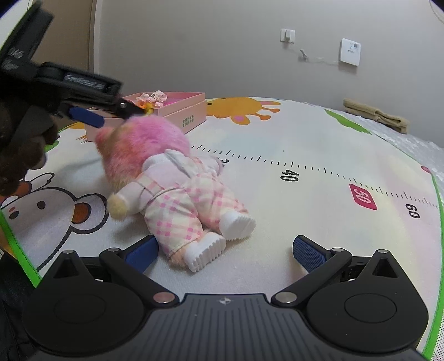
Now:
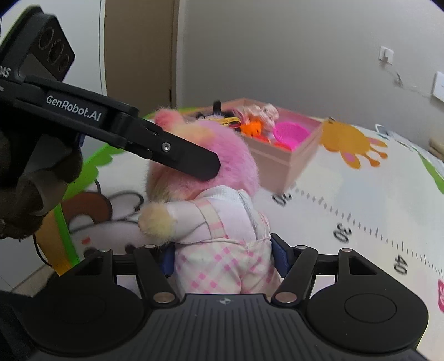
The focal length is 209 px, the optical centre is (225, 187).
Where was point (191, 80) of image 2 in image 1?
hidden
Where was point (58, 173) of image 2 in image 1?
moved
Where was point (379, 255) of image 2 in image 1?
[262, 172]
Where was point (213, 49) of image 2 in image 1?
[126, 65]
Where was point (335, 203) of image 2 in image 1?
[215, 147]
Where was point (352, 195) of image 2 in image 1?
[236, 140]
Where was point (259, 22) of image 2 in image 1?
[165, 31]
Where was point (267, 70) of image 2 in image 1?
[176, 75]
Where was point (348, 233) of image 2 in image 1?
[225, 162]
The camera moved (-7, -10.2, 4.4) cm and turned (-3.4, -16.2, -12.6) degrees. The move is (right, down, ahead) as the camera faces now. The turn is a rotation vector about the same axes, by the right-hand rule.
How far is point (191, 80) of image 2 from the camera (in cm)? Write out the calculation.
In image 1: hidden, so can't triangulate
Depth ≈ 152.3 cm
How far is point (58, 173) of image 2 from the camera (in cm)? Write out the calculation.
In image 1: it moved, so can't triangulate
Depth ≈ 11.5 cm
